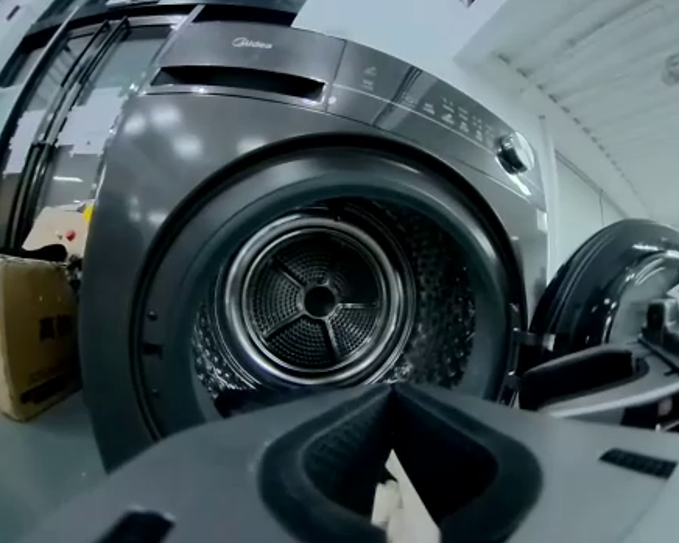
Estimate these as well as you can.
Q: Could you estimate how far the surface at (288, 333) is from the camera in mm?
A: ~680 mm
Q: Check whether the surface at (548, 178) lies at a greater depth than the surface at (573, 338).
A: Yes
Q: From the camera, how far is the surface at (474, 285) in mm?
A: ~299 mm
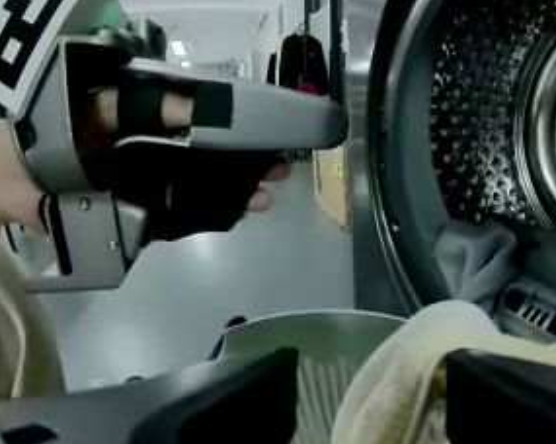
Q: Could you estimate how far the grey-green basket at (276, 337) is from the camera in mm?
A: ~324 mm
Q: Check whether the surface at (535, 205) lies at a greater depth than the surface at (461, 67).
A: Yes
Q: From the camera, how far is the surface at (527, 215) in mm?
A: ~500 mm
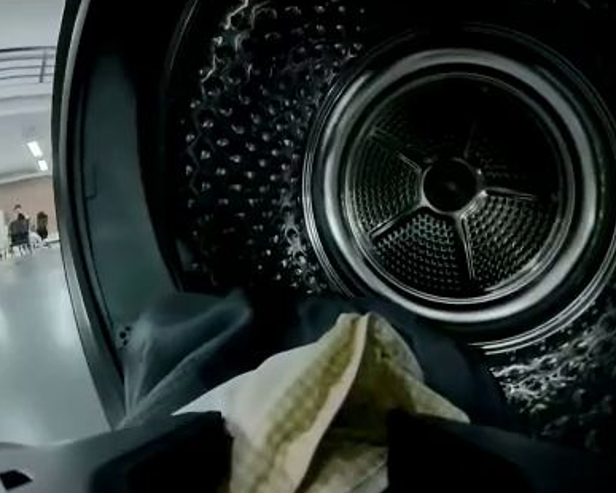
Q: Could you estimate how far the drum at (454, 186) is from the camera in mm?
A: ~392 mm
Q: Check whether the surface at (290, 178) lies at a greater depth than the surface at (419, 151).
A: Yes
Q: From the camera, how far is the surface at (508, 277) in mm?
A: ~348 mm
